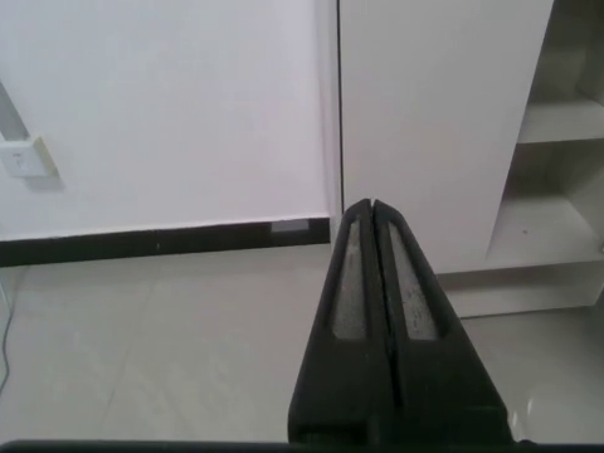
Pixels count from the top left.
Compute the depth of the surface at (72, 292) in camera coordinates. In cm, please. Roughly 81.9cm.
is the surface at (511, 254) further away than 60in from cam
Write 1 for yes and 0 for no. 0
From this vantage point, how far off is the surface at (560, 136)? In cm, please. Maybe 56.4cm.
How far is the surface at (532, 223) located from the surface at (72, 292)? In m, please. Roughly 0.871m.
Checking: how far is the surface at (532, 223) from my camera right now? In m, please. Depth: 0.698m.
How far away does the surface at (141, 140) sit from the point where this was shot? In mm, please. 739mm from the camera.
